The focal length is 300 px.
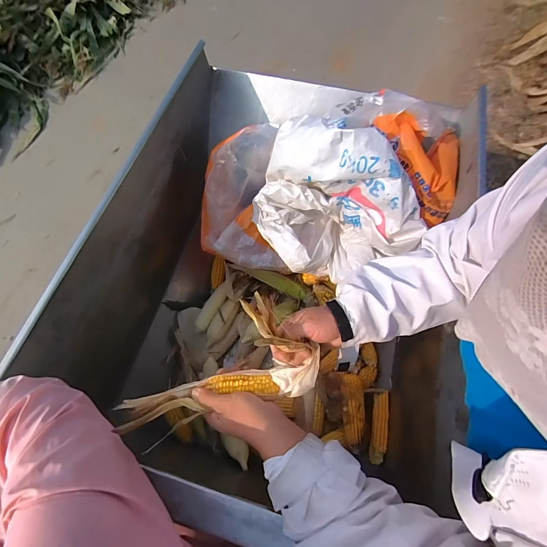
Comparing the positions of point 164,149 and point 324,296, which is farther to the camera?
point 324,296

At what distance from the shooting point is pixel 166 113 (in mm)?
741

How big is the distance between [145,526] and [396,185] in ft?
2.16

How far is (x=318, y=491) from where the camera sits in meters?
0.34

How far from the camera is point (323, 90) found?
2.811 ft

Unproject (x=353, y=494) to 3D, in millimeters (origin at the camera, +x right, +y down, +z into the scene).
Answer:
(89, 248, 339)

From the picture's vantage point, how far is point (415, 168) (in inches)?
26.22

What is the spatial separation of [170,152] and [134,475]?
680 millimetres

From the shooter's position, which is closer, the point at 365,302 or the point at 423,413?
the point at 365,302

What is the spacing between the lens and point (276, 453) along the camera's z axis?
14.43 inches

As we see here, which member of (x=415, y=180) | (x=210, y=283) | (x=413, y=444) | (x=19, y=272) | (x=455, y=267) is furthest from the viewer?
(x=19, y=272)

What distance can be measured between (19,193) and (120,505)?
2.30 metres

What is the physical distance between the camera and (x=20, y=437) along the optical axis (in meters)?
0.34

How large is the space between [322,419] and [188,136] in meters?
0.85

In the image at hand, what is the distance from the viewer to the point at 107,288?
0.79 m

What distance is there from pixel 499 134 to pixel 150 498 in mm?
2761

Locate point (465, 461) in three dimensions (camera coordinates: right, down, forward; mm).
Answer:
(145, 142, 229)

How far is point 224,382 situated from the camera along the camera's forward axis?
16.95 inches

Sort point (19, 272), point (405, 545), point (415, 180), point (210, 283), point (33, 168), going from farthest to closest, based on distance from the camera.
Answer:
point (33, 168) → point (19, 272) → point (210, 283) → point (415, 180) → point (405, 545)

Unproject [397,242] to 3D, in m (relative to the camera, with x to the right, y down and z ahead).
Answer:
(0.289, -0.071, 0.706)

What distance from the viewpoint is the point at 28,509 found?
0.907 feet

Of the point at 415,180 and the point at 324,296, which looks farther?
the point at 324,296

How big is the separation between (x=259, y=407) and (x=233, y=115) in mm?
841
